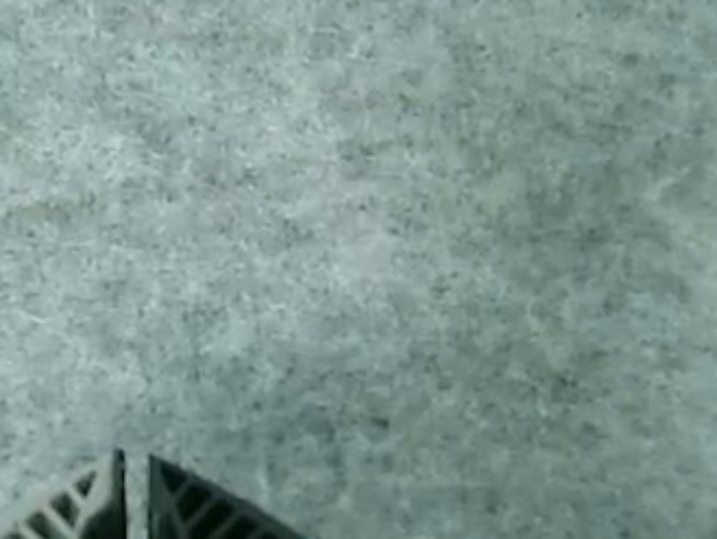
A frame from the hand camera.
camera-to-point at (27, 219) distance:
6.5 inches.
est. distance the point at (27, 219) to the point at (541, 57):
3.8 inches.
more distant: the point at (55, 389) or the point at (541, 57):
The point at (541, 57).
